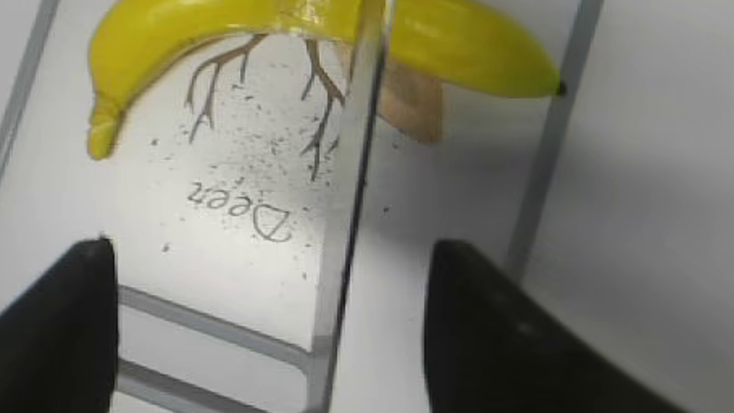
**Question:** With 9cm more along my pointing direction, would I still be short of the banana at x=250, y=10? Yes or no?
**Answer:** yes

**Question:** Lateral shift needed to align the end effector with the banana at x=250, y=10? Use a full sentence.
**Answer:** Measured sideways from the fingers, the position of the banana at x=250, y=10 is 0.5cm left.

